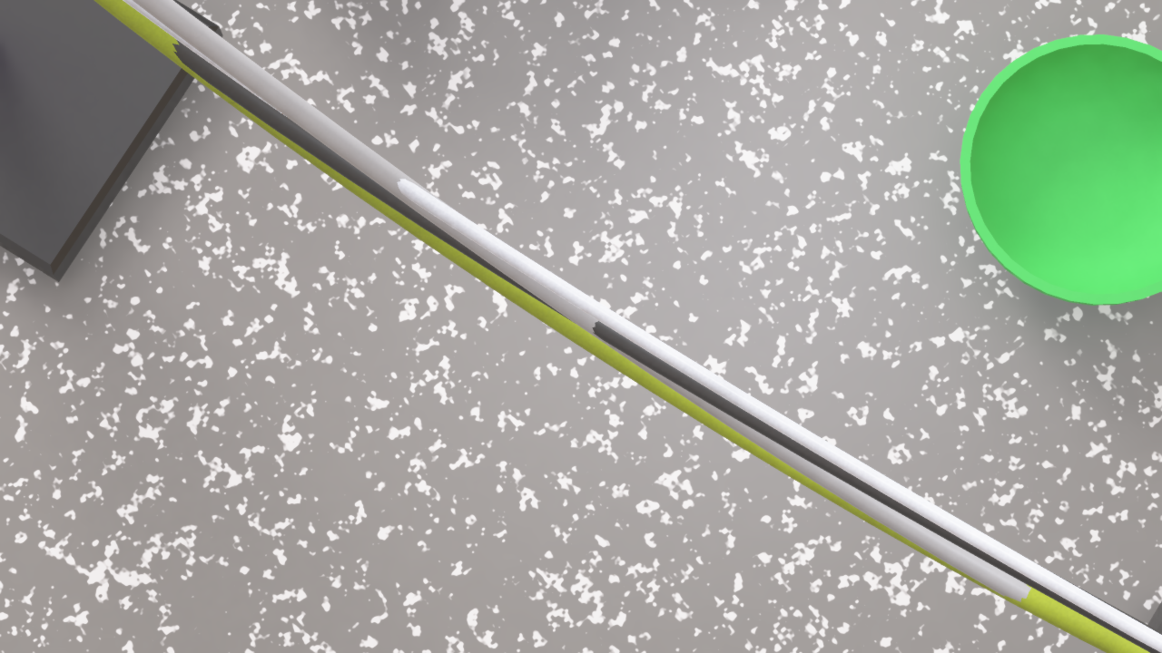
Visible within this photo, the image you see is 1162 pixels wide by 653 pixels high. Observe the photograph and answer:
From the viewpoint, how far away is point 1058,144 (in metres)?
1.042

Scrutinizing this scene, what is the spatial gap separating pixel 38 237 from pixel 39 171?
2.0 centimetres

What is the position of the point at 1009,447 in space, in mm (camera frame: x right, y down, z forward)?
(129, 36, 1028)

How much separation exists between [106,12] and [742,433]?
29.0cm

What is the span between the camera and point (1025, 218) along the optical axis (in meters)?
1.037

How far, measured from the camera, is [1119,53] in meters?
1.027

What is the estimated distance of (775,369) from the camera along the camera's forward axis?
1033mm

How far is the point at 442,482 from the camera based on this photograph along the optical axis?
1.027 meters

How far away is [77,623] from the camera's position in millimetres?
1020

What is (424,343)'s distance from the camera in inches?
40.76

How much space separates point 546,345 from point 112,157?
0.470 ft

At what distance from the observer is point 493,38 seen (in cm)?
105.3

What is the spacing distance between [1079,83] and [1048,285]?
7.0cm

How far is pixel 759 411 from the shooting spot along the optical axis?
82.5 centimetres

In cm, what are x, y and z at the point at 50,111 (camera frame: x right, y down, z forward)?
(-16.1, -6.5, 103.4)

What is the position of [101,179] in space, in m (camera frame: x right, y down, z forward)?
(-0.145, -0.044, 1.030)

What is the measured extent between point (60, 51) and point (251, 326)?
0.102 metres

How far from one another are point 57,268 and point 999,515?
0.293 meters
